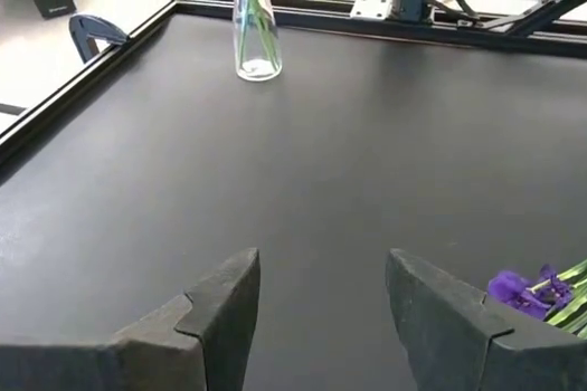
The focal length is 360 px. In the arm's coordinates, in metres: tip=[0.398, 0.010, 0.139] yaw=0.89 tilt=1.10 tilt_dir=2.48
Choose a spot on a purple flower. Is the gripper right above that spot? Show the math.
Purple flower: at (509, 285)
Spot straight below the gripper: below the picture
Gap right in the picture ≈ 0.119 m
Gap up in the picture ≈ 0.055 m
Picture right, in the arm's axes = (cos(yaw), sin(yaw)) = (cos(0.89), sin(0.89)) = (0.629, 0.777)
Picture up, in the arm's axes = (-sin(yaw), cos(yaw)) = (-0.777, 0.629)
Move = gap right · picture right + gap up · picture up = 0.119 · (0.629, 0.777) + 0.055 · (-0.777, 0.629) = (0.032, 0.127) m
New position = tip + move = (0.398, 0.010) + (0.032, 0.127) = (0.430, 0.137) m
Length of the move = √(0.032² + 0.127²) = 0.131 m
Lined up (within 0.02 m)? 0.131 ≥ 0.02, so no
